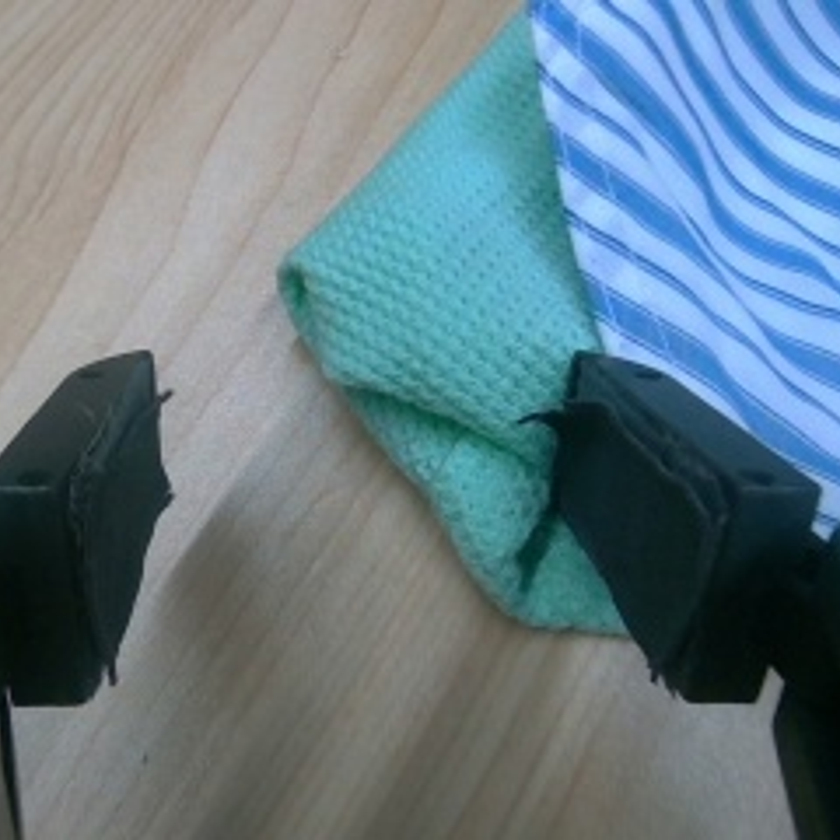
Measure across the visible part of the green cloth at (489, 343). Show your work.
Physical size ~ 3.4 cm
Edges: (329, 380), (592, 321)
Size in pixels = sqrt((592 - 329)**2 + (380 - 321)**2) = 270 px
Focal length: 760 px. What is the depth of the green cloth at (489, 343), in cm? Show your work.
Depth = focal length * physical size / size in pixels = 760 * 3.4 / 270 = 9.6 cm
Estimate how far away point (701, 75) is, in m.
0.114
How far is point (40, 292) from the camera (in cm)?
13.7
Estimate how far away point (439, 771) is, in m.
0.099
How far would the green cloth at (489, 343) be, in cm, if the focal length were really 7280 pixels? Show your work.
Depth = focal length * physical size / size in pixels = 7280 * 3.4 / 270 = 91.7 cm
